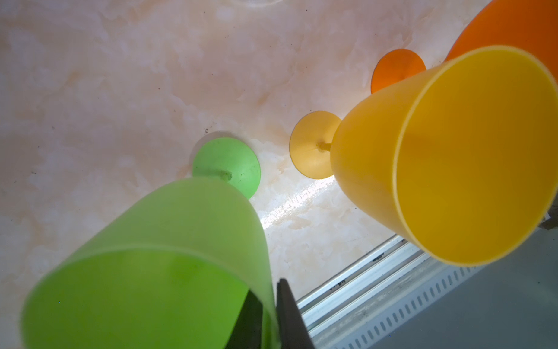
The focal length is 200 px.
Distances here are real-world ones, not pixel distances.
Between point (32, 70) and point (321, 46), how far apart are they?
0.283m

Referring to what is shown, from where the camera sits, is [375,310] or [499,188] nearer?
[499,188]

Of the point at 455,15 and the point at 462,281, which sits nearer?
the point at 455,15

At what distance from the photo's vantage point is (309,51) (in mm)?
225

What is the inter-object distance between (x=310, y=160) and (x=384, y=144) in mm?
161

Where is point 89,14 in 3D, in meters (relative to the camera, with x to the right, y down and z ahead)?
(-0.176, -0.138, 0.178)

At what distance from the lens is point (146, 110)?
0.200m

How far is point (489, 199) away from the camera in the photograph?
0.111m

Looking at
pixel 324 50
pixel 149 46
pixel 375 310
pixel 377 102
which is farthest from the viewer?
pixel 375 310

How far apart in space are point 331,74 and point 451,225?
0.182 m

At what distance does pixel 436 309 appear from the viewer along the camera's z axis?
0.324 m

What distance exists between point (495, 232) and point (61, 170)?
33.7 centimetres

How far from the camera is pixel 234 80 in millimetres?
213

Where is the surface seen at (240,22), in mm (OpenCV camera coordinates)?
(-40, -145, 206)

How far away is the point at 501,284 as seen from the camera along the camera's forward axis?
342mm

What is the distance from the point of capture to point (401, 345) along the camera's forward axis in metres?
0.322

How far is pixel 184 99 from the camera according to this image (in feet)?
0.676
